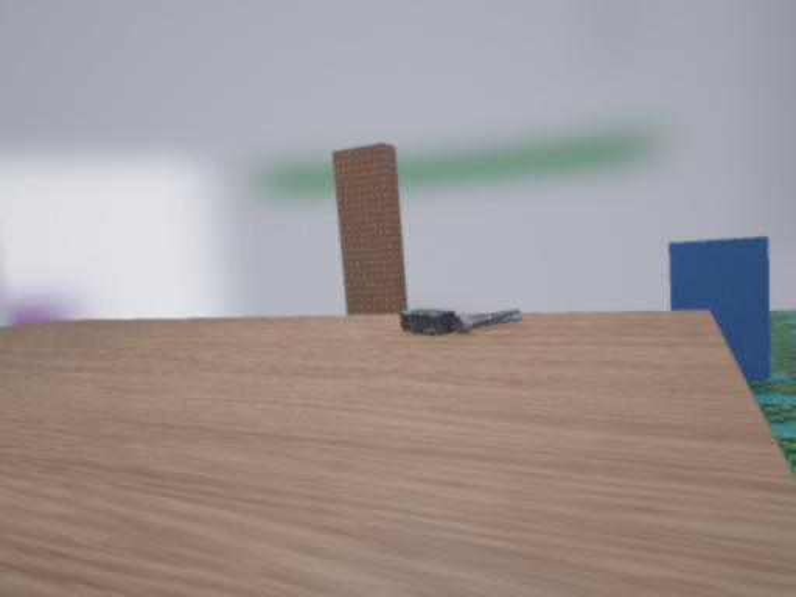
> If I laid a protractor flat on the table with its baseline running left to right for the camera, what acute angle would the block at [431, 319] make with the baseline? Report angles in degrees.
50°
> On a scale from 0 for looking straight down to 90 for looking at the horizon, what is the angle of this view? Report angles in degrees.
84°
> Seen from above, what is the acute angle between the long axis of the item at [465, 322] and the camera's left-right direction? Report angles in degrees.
27°
